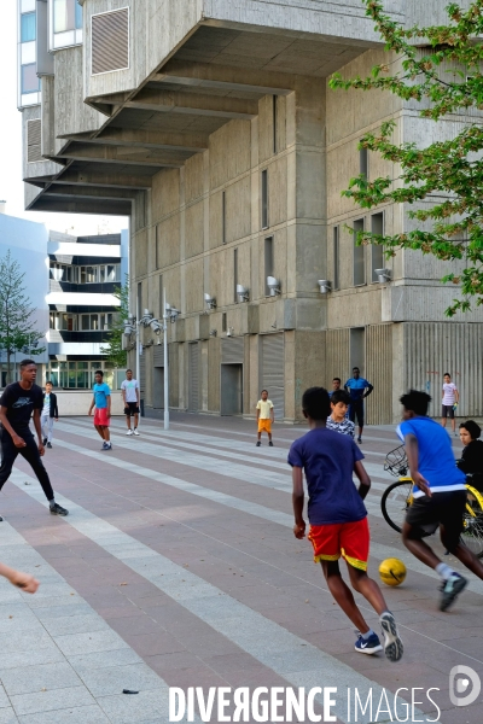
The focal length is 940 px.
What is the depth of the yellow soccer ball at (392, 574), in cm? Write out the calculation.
Edge pixels: (392, 557), (392, 586)
Real size: about 23.6 cm
Size in the image = 586 - 557 = 29 px
Depth = focal length * real size / size in the image = 940 * 23.6 / 29 = 765.0 cm
